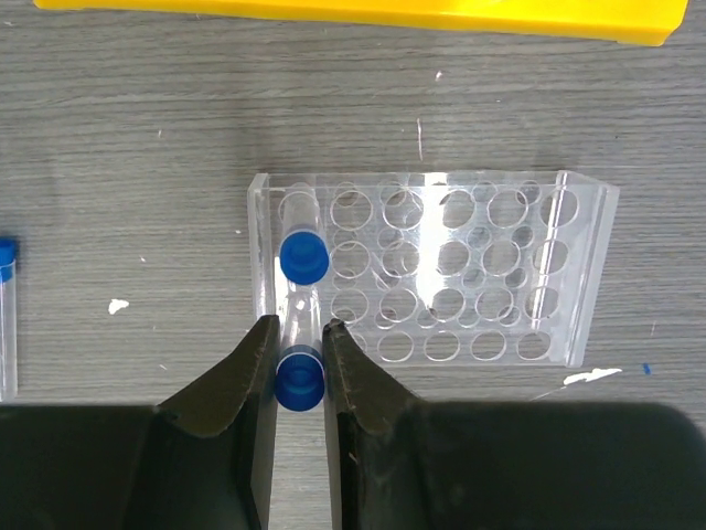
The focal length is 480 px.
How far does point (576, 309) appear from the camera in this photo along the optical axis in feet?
0.746

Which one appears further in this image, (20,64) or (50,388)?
(50,388)

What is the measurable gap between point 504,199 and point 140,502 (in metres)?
0.195

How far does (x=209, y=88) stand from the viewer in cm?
18.3

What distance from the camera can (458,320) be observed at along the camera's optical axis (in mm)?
223

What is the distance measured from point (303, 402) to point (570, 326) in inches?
6.26

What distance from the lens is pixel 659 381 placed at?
0.255m

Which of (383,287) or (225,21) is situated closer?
(225,21)

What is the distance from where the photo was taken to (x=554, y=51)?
0.633ft

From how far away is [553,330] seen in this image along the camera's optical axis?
0.231m

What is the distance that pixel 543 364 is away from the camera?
0.798ft

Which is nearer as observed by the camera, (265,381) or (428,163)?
(265,381)

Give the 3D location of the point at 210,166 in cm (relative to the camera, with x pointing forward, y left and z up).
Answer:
(19.4, 5.9, 4.1)

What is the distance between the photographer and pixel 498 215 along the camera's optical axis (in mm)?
208

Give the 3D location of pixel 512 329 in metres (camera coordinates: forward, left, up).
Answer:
(0.228, -0.073, -0.030)

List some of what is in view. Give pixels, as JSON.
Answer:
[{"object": "clear blue-capped tube", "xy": [299, 378]}, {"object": "clear rack", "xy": [509, 276]}]

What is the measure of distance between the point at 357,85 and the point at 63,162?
0.125 m

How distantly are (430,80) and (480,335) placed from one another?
115 millimetres
